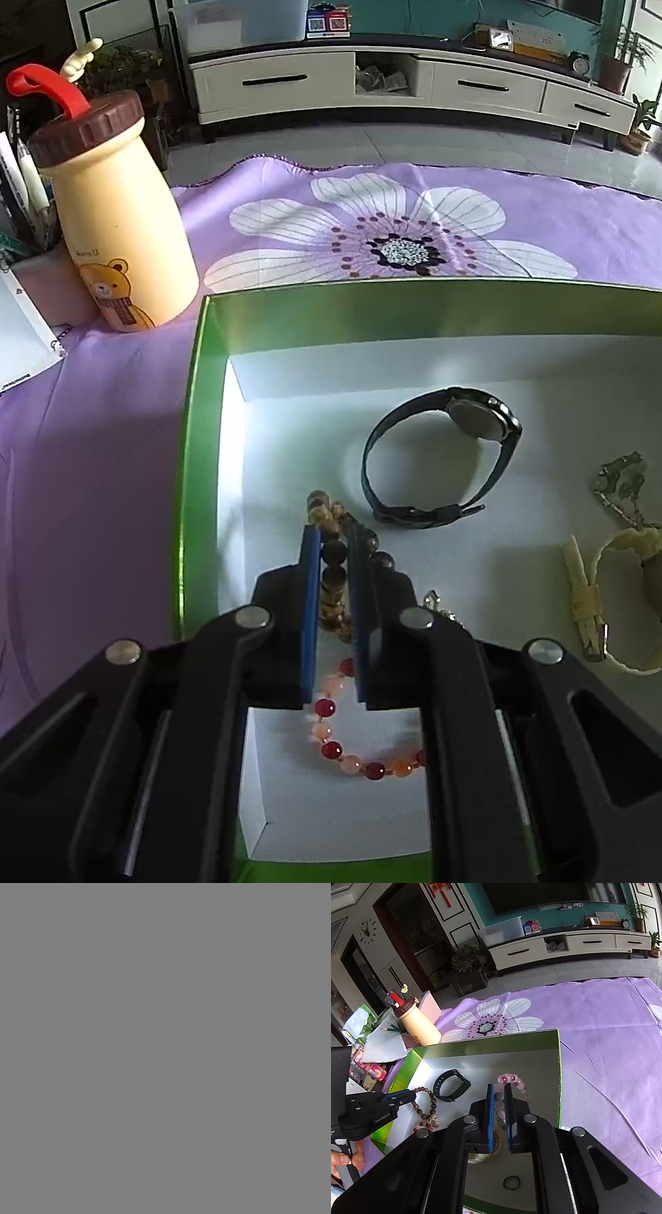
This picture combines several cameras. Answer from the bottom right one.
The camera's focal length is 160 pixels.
Checking: how far is pixel (540, 1026) from my camera right now?
approximately 0.300 m
Next: depth of pixel (558, 930) minus depth of pixel (490, 1079).
approximately 0.947 m
Estimate the distance that separates pixel (593, 943) and pixel (540, 1026).
approximately 1.648 m
If you measured from the camera, would pixel (604, 1111) or pixel (593, 943) be closer?
pixel (604, 1111)
Quick one: depth of pixel (432, 1140)?
approximately 0.064 m
How far is it from pixel (393, 1074) over to pixel (604, 1111)?
approximately 0.506 m
Guess how far pixel (393, 1074) is from the lens.
approximately 0.393 m
